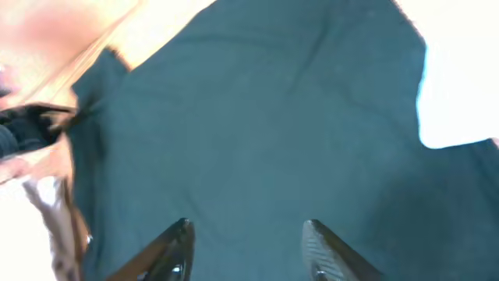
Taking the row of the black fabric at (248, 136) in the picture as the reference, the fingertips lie below it.
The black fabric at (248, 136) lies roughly 0.25 meters from the fingertips.
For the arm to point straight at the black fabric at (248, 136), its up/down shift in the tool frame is 0.07 meters down.
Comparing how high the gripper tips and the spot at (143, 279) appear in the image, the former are higher.
